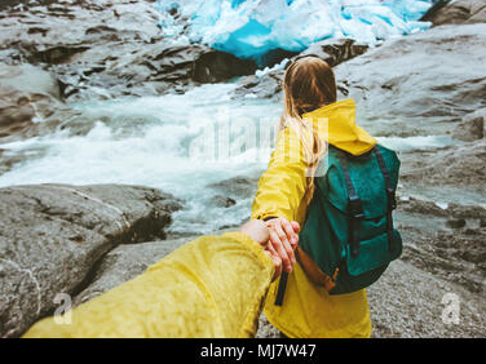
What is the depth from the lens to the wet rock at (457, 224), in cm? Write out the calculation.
Opposite edges: (446, 224), (466, 222)
Physical span parallel to the image plane ≈ 21.0 cm
Span in pixels = √((466 - 446)² + (224 - 222)²) = 20 px
Focal length ≈ 260 px
Depth = focal length × physical span / span in pixels = 260 × 21.0 / 20 = 273.0 cm
